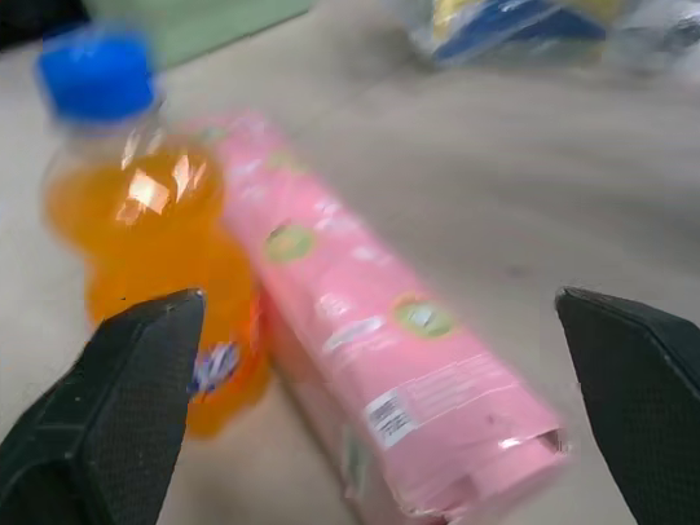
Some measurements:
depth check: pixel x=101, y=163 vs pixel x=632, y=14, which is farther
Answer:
Pixel x=632, y=14 is more distant.
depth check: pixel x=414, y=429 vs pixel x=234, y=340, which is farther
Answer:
Pixel x=234, y=340 is more distant.
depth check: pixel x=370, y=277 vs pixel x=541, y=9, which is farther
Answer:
Pixel x=541, y=9 is more distant.
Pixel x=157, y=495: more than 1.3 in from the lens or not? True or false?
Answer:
True.
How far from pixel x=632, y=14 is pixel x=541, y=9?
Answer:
~2.9 in
